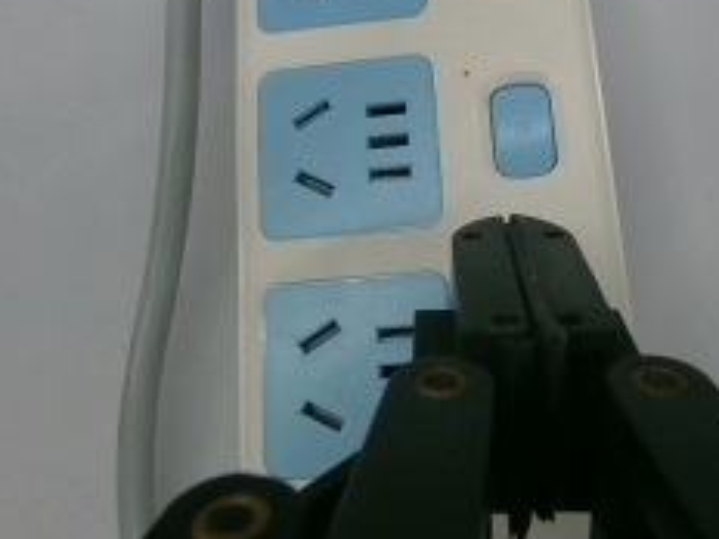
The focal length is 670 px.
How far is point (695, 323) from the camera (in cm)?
14.4
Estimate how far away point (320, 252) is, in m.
0.123
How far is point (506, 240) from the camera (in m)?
0.105
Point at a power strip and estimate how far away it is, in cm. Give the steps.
Location: (423, 125)
Opposite edges: (241, 167), (610, 164)
Span in the image = sqrt((610 - 241)^2 + (167 - 164)^2) = 369 px
True span: about 7.0 cm
Depth = focal length * true span / span in the image = 670 * 7.0 / 369 = 12.7 cm
